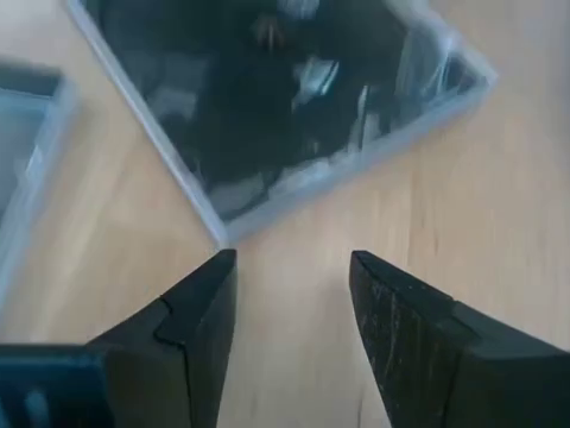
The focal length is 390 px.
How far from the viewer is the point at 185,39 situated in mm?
141

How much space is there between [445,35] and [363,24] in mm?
38

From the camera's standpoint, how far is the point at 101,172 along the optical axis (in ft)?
0.386

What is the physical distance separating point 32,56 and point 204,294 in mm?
117

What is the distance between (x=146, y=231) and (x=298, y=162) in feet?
0.170

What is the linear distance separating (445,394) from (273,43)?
12.5 centimetres

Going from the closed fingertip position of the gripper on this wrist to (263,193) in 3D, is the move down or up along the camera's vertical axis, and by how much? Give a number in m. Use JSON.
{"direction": "up", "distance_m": 0.025}

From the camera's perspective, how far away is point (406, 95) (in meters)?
0.146

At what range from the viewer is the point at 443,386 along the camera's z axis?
0.214 ft

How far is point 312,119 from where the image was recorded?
0.132 m

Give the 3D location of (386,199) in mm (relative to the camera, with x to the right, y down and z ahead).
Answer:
(34, -5, 135)

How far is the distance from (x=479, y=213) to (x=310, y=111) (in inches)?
2.76

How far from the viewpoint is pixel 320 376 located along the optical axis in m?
0.105

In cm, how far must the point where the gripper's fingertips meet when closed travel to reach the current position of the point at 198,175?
4.4

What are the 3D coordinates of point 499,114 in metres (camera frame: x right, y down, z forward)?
(0.089, -0.041, 0.166)

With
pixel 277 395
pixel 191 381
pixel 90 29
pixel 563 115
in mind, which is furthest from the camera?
pixel 563 115

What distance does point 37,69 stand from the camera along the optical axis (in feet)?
0.397

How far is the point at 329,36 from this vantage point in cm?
15.0

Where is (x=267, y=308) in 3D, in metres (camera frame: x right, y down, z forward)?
(-0.005, 0.027, 0.110)

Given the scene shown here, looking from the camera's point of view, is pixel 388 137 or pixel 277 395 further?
pixel 388 137

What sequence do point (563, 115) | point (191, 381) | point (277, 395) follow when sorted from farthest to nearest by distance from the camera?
1. point (563, 115)
2. point (277, 395)
3. point (191, 381)

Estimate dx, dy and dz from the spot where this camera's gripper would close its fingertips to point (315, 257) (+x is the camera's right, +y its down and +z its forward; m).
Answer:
(0.006, -0.005, 0.011)

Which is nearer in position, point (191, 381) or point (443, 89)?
point (191, 381)

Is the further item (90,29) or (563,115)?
(563,115)

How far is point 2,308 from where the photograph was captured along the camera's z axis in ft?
0.310

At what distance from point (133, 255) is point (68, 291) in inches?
0.77

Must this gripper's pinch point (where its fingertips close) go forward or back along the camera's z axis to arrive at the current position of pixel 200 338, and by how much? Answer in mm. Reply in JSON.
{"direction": "back", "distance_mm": 39}
